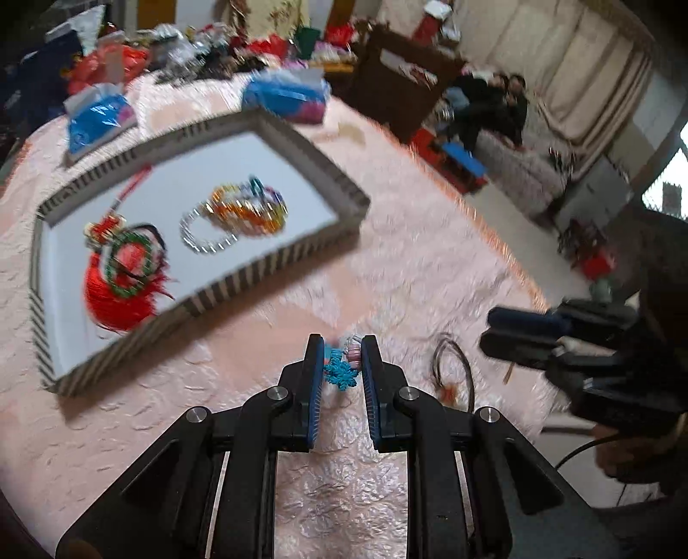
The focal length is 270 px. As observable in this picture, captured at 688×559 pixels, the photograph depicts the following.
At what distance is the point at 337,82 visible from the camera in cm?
163.8

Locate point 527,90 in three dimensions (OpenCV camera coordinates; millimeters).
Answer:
(1933, -1975, 1661)

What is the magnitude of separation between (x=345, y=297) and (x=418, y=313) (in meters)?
0.070

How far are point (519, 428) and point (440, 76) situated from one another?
0.856 meters

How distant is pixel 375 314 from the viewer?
8.79 inches

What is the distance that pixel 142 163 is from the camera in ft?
0.759

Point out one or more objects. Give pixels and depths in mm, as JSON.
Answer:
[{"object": "red tassel charm", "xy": [116, 288], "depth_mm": 167}]

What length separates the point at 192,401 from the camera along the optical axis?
0.153m

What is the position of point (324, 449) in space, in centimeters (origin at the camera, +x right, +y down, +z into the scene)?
(-1.1, 11.9, 16.1)

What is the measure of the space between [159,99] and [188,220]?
377 mm

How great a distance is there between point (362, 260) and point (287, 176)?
0.430ft

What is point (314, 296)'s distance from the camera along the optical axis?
21.8cm

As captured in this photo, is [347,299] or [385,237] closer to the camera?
[347,299]

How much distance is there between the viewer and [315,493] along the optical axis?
5.59 inches

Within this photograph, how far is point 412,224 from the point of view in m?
0.291

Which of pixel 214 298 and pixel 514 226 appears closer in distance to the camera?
pixel 214 298

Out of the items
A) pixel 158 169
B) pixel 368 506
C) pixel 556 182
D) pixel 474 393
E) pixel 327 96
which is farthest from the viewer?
pixel 556 182

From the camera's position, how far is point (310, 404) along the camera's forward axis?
0.078 meters
